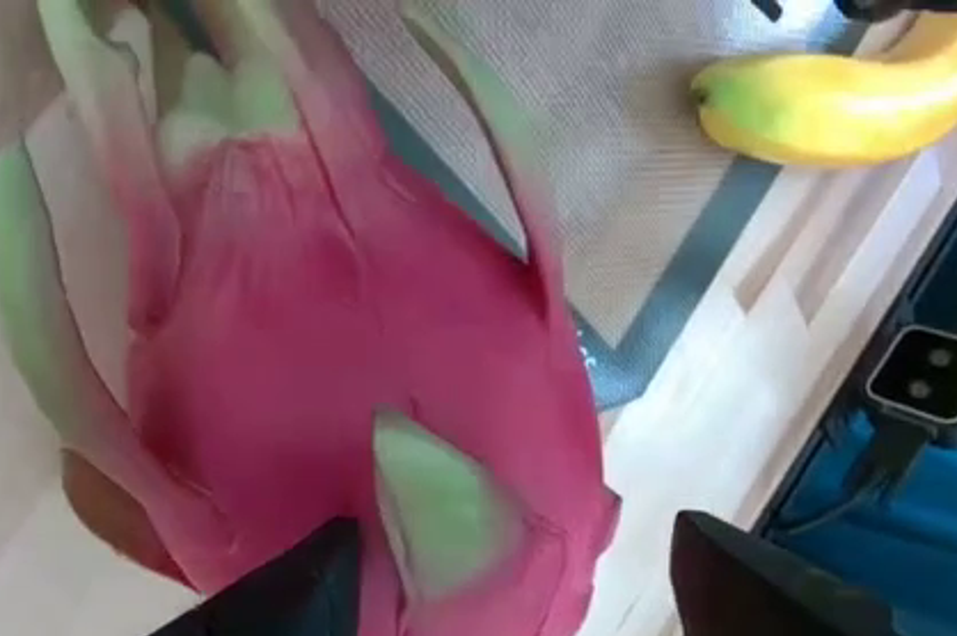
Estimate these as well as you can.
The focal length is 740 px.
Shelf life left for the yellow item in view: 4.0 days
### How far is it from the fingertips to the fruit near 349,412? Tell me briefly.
0.033 meters from the fingertips.

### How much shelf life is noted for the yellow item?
The yellow item is noted as having 4.0 days of shelf life left.

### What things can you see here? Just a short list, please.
Dragon fruit, banana, grey-edged mat, small black device with a cable

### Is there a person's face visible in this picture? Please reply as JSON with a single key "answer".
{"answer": "no"}

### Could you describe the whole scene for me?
A large pink dragon fruit with green-tipped scales fills much of the view, close to the dark gripper tips at the bottom. Behind it are a pale wooden surface, a textured mat with a grey-blue border, and a yellow banana at the upper right. At the right edge, a small black device with a cable sits by a blue area.

